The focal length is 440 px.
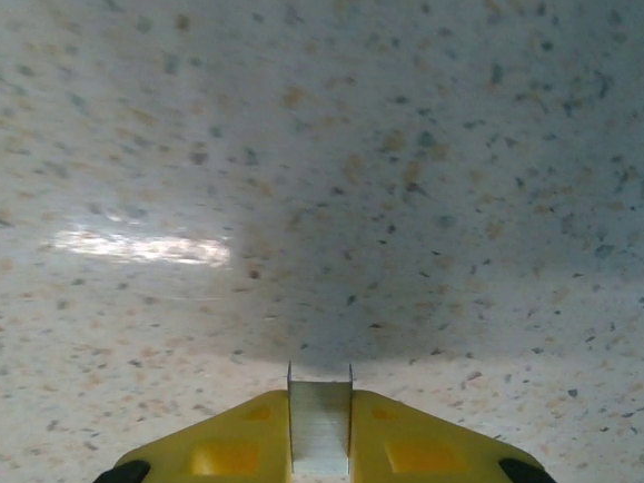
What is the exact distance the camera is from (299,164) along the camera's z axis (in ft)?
0.274

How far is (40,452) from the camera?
121 mm

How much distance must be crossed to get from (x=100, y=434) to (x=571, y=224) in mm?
128

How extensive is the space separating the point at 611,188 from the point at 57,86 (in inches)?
4.16

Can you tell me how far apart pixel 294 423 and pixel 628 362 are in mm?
81

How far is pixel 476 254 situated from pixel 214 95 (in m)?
0.061

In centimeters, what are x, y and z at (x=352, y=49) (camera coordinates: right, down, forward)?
(0.5, -3.3, 7.5)

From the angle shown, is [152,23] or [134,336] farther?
[134,336]

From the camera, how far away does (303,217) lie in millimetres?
88

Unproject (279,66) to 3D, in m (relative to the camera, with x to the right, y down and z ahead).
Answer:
(-0.007, -0.030, 0.076)

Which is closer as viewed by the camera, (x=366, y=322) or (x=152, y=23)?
(x=152, y=23)

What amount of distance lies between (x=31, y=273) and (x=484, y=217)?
0.098m

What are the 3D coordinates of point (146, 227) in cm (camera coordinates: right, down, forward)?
(-3.7, -0.3, 9.0)

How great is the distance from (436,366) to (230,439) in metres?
0.055

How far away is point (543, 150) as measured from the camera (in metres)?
0.082

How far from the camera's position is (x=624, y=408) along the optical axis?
0.360 ft

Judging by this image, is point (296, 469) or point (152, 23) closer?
point (152, 23)

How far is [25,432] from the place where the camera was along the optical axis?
11.7 cm

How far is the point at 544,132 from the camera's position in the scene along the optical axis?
0.080m

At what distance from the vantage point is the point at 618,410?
4.33 inches

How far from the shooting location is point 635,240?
0.294 feet
